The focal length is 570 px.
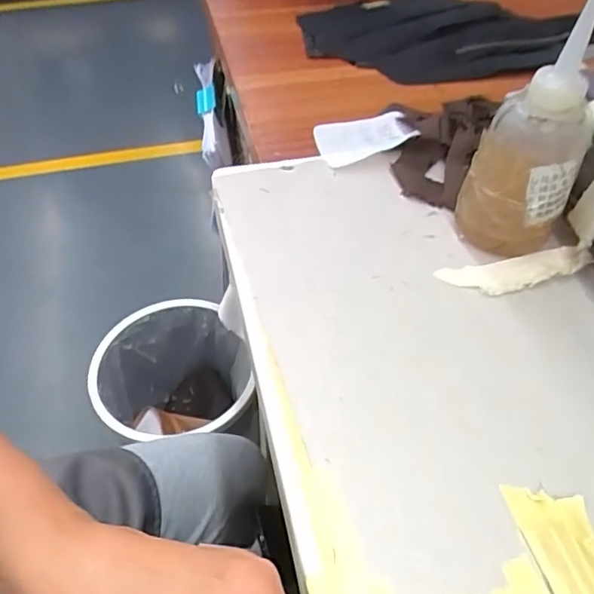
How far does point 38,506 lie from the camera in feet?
0.71

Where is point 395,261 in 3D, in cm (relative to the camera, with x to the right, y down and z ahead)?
(6.7, -2.4, 38.4)

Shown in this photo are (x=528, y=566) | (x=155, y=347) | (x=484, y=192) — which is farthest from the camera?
(x=155, y=347)

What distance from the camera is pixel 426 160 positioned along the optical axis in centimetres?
45.8

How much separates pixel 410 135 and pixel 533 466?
0.942 feet

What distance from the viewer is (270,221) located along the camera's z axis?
414 mm

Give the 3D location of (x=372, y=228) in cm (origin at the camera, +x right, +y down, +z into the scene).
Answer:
(5.4, -5.0, 41.2)

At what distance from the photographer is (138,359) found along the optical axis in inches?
39.59

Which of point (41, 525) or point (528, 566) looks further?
point (528, 566)

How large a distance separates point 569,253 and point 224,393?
2.353 feet

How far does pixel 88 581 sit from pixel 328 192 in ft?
1.03

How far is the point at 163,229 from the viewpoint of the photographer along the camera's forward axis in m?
1.78

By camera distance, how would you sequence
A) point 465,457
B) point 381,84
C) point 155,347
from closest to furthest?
point 465,457 → point 381,84 → point 155,347

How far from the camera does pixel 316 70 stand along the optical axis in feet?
1.85

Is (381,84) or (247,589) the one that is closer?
(247,589)

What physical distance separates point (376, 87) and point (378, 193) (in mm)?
168

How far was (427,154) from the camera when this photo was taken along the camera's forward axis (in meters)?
0.46

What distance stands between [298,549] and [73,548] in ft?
0.34

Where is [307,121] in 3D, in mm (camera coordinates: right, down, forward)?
(10, -155, 502)

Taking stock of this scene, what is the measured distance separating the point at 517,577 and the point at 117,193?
5.641ft

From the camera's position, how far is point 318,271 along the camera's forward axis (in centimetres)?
38.1

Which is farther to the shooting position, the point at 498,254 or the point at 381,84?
the point at 381,84

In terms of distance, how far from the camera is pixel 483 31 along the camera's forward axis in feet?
2.01
